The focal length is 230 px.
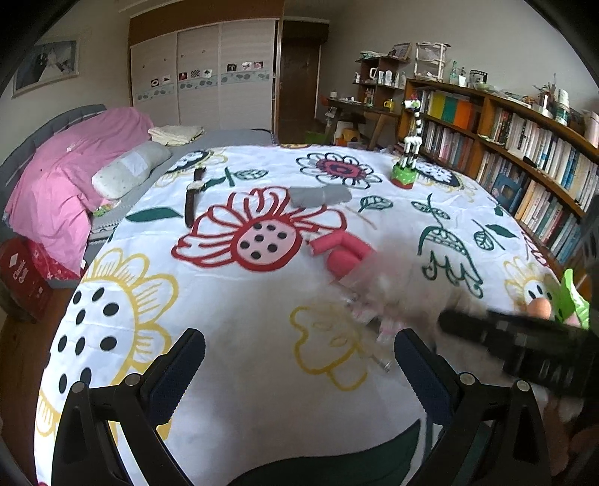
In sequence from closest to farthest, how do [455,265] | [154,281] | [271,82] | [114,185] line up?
[154,281], [455,265], [114,185], [271,82]

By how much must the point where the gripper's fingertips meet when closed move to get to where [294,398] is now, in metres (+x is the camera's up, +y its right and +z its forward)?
(-0.056, -0.004, 0.007)

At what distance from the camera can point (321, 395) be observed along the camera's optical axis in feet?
0.456

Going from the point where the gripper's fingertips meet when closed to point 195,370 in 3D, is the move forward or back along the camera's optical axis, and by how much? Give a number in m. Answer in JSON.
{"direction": "back", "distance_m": 0.037}

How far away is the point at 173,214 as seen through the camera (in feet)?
0.897

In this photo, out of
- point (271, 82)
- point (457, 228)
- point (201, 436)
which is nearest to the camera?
point (201, 436)

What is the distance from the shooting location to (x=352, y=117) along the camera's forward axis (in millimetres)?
2362

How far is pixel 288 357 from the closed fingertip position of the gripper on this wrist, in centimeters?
4.5

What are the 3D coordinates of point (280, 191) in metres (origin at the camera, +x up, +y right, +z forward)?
(0.101, -0.030, 0.315)

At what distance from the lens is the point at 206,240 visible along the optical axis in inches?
9.46

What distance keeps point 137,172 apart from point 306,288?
142.4cm

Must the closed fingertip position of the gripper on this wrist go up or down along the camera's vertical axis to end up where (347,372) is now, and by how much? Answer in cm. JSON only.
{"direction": "down", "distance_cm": 4.4}

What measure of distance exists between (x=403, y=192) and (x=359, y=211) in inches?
4.88

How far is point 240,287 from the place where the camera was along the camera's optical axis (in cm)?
19.9

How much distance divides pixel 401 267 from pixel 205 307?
0.637ft

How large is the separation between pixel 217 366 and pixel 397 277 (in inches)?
7.15

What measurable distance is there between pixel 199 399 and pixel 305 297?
0.120 metres

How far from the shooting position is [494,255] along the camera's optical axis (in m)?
0.258

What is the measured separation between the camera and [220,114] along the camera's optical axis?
2.722 m

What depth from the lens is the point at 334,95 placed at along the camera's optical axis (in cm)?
293.2

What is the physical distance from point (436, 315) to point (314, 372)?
0.413 ft

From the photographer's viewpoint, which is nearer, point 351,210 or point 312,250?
point 312,250

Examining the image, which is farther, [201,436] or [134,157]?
[134,157]

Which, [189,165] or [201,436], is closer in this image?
[201,436]

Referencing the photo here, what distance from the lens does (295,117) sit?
4068 mm

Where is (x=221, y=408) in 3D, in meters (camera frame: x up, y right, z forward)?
(-0.098, -0.054, 0.126)

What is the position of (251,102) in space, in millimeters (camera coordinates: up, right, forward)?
(2322, -715, 2696)
